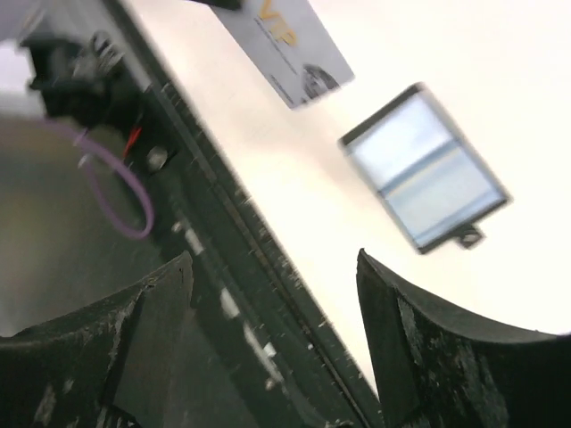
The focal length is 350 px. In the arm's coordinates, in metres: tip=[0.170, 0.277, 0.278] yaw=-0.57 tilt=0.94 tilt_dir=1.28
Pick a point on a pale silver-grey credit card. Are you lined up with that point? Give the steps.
Pale silver-grey credit card: at (282, 35)
Spot straight below the gripper: (364, 237)
Gap right in the image ~ -0.011 m
Gap up in the image ~ 0.121 m
Image right, in the arm's axes = (cos(yaw), sin(yaw)) = (cos(-0.57), sin(-0.57)) = (0.842, -0.540)
Image up, in the arm's axes = (-sin(yaw), cos(yaw)) = (0.540, 0.842)
Move = gap right * image right + gap up * image up = -0.011 * (0.842, -0.540) + 0.121 * (0.540, 0.842) = (0.056, 0.108) m
New position = tip + move = (0.170, 0.277) + (0.056, 0.108) = (0.226, 0.385) m
Distance to move = sqrt(0.056**2 + 0.108**2) = 0.122 m
Lined up (within 0.02 m)? 0.122 >= 0.02, so no
